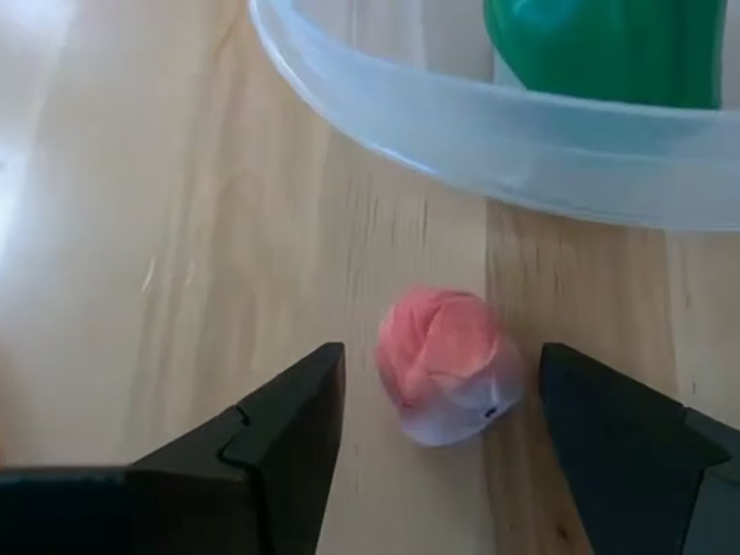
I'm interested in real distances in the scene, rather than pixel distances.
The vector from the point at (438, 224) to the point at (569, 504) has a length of 7.1 cm.
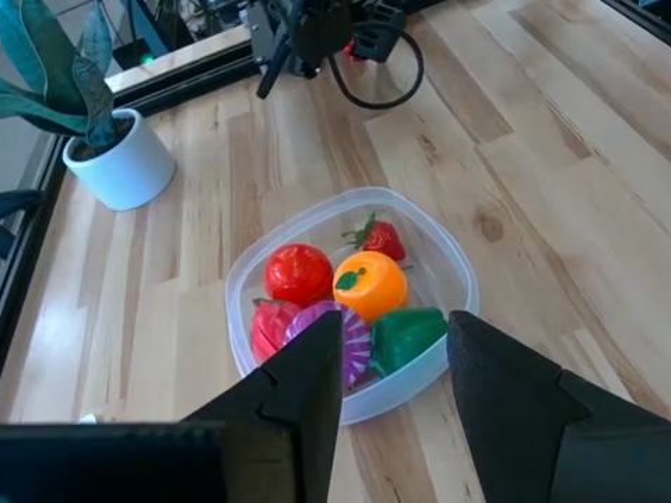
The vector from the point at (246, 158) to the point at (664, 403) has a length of 45.8 cm.
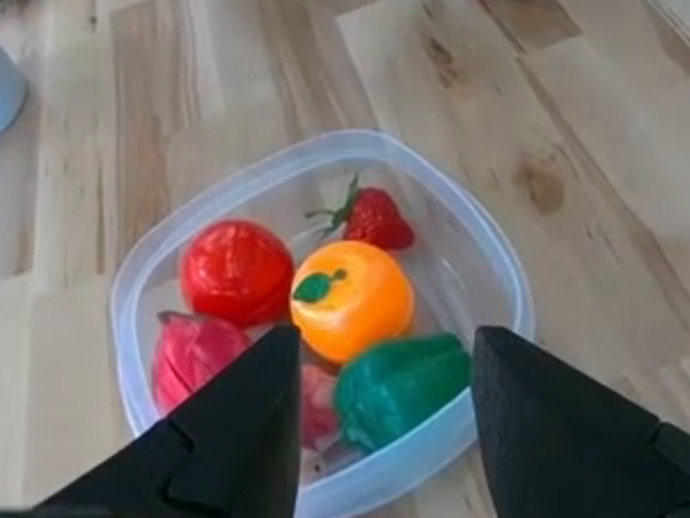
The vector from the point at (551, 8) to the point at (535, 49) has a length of 3.9 cm.
